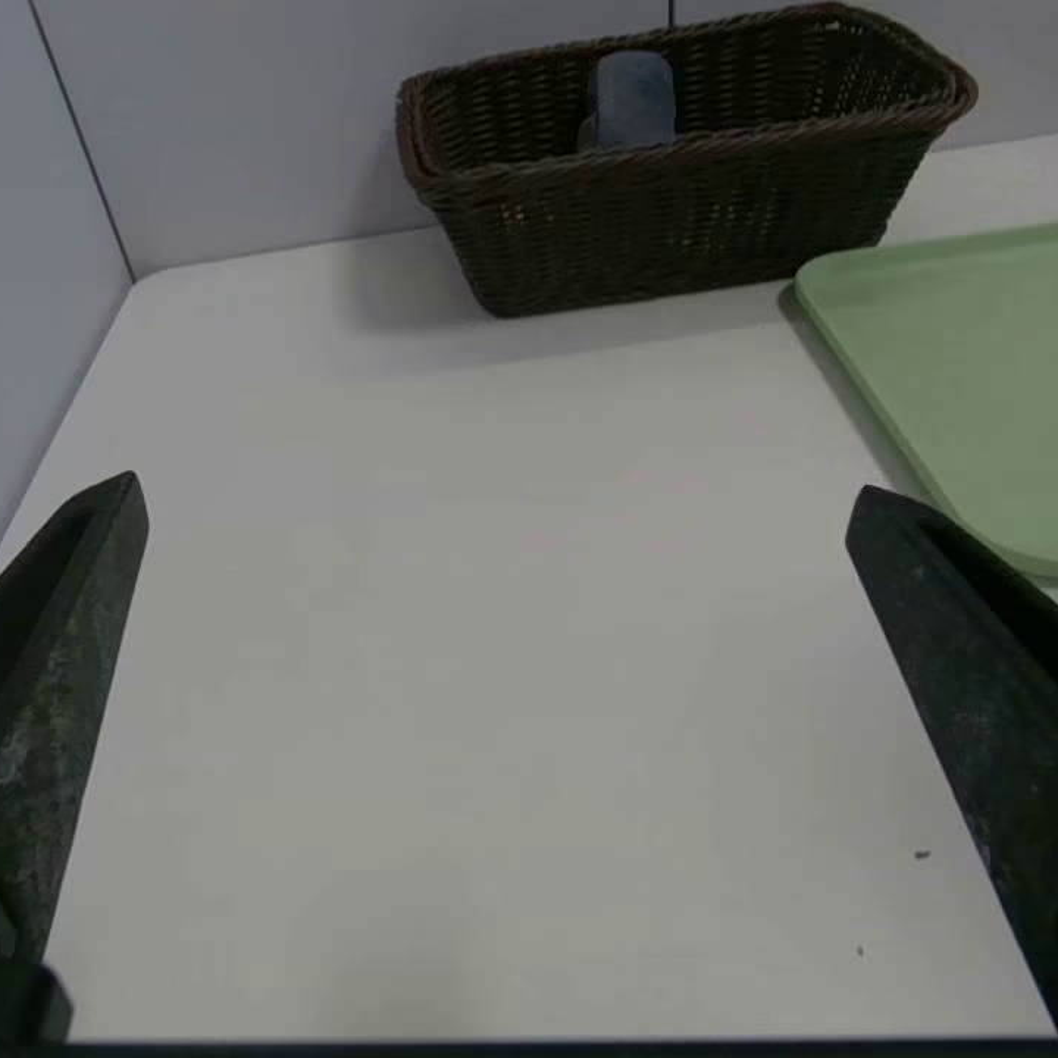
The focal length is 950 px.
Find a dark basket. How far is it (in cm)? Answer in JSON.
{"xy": [703, 229], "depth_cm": 51.1}
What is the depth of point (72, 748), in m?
0.095
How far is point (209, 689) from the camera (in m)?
0.371
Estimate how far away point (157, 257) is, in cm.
70.3
